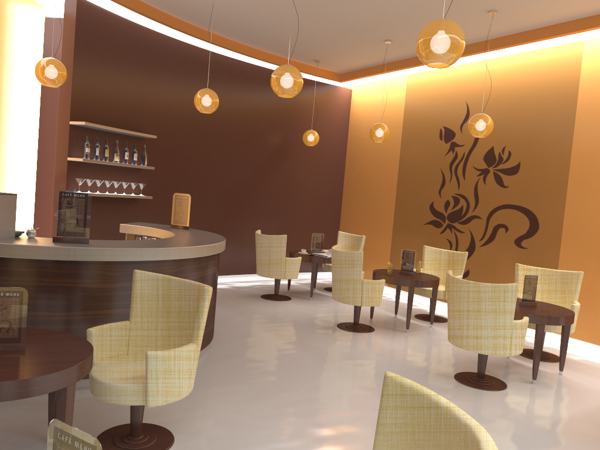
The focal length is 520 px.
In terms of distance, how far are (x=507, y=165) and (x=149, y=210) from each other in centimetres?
528

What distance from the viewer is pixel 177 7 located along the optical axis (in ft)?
23.1

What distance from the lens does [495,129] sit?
25.1 ft

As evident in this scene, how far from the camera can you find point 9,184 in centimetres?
656

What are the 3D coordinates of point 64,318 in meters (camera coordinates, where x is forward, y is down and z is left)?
(3.84, 0.69, 1.74)

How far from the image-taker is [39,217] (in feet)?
24.6

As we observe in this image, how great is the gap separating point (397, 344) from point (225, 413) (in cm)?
279

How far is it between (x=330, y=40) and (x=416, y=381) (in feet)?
17.6

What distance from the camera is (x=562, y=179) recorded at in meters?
6.78

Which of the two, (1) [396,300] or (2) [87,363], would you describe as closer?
(2) [87,363]

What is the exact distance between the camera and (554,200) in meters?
6.86

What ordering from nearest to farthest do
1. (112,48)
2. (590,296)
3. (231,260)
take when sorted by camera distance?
(590,296)
(112,48)
(231,260)

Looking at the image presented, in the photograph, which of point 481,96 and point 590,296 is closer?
point 590,296

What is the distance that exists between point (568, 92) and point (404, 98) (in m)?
3.00

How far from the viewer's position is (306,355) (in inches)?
207

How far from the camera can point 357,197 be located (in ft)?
33.3

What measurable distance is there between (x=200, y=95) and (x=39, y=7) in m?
2.67

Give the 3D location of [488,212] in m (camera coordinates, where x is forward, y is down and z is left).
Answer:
(7.69, -0.19, -2.79)

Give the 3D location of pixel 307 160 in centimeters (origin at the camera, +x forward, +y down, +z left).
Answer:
(998, -124, -15)

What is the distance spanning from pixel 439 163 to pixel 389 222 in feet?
4.85

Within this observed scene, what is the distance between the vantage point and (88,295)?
3896 millimetres

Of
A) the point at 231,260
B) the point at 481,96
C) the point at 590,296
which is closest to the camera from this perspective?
the point at 590,296

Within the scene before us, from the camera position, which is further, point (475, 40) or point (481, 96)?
point (481, 96)
